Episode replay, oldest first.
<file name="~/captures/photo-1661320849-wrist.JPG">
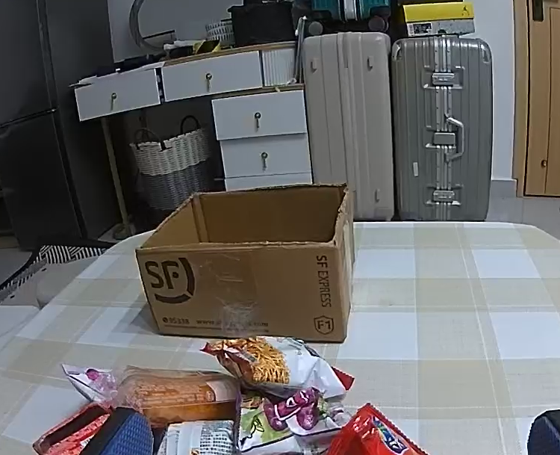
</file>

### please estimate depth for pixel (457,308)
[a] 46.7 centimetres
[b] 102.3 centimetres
[a] 46.7 centimetres

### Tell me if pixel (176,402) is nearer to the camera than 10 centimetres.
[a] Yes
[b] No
[b] No

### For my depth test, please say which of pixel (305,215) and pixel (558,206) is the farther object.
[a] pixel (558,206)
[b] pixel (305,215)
[a] pixel (558,206)

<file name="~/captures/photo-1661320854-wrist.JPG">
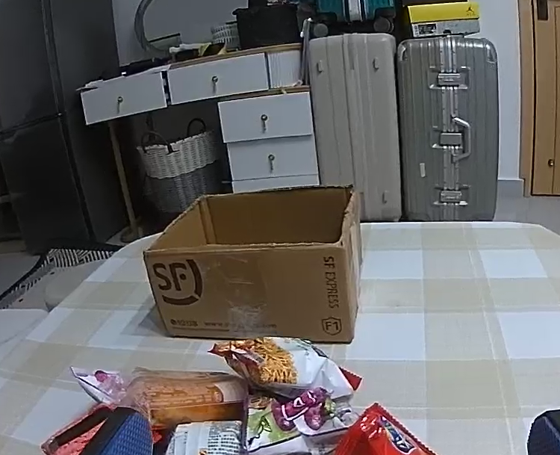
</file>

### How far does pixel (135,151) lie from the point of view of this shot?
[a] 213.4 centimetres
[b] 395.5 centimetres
[a] 213.4 centimetres

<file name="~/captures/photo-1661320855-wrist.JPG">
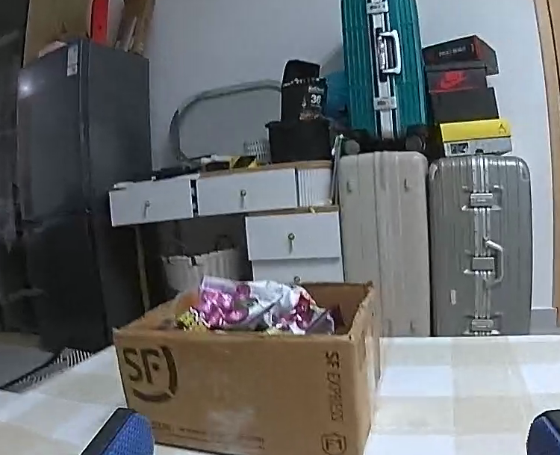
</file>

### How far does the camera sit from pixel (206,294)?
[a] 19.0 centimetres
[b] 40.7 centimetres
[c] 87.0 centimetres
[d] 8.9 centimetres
[b] 40.7 centimetres

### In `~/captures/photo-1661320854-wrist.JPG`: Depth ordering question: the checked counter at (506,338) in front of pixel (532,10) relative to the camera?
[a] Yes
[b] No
[a] Yes

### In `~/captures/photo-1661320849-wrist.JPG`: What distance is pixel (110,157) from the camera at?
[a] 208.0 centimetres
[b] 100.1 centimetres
[a] 208.0 centimetres

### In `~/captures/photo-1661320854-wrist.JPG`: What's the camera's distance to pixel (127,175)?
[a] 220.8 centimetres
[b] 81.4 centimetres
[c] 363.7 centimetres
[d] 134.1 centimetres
[a] 220.8 centimetres

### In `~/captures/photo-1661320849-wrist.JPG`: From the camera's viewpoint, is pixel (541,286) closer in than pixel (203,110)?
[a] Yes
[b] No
[a] Yes

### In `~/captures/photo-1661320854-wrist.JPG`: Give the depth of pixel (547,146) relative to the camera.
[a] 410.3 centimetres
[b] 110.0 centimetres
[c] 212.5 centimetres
[c] 212.5 centimetres

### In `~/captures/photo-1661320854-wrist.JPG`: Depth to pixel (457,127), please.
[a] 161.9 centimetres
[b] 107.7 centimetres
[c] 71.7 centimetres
[a] 161.9 centimetres

